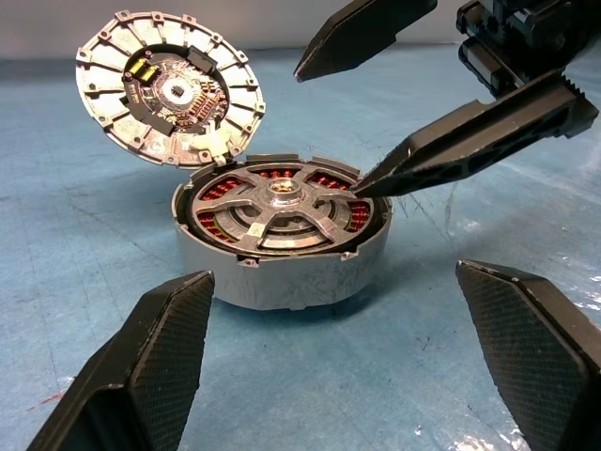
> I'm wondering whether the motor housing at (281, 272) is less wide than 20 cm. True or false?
true
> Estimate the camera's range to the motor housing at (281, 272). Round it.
I'd estimate 13 cm.
